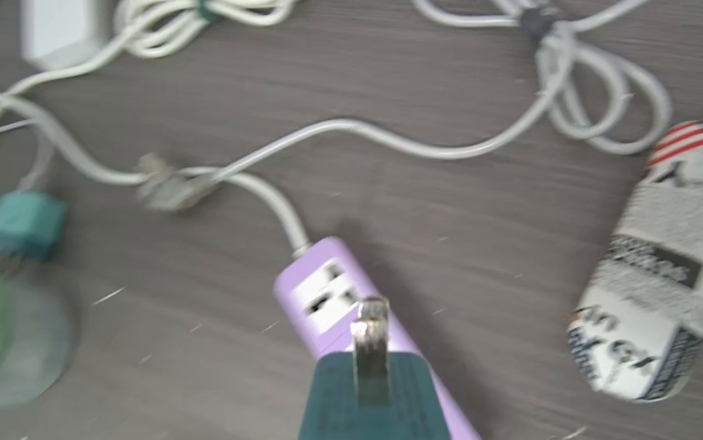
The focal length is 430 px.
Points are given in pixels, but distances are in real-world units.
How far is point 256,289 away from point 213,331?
4.1 centimetres

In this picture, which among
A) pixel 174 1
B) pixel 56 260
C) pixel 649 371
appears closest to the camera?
pixel 649 371

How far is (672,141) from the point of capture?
0.243m

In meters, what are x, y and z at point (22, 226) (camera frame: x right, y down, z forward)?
(-0.254, 0.007, 0.363)

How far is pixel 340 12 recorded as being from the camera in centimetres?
38.5

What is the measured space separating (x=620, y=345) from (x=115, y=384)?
0.336 meters

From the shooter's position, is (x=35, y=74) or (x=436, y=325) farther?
(x=35, y=74)

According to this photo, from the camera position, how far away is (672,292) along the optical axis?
0.206 meters

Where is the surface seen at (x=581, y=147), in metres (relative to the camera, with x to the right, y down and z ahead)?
(0.155, -0.044, 0.285)

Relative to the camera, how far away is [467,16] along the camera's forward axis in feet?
1.131

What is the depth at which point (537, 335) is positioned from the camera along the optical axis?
251 mm

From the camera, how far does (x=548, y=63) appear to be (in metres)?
0.300

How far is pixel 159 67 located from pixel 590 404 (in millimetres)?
425

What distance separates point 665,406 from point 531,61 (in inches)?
9.02

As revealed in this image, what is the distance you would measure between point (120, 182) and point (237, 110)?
0.367ft

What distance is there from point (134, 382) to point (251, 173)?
0.167 meters

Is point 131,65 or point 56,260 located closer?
point 56,260

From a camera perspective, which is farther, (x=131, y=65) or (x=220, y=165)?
(x=131, y=65)

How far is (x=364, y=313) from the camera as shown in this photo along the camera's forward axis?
85 mm

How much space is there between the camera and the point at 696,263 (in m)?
0.208

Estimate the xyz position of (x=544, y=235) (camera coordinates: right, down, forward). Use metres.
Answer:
(0.125, 0.010, 0.271)

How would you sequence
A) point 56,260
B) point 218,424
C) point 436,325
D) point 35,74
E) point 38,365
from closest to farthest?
point 436,325 → point 218,424 → point 38,365 → point 56,260 → point 35,74

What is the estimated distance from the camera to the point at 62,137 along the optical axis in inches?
16.42
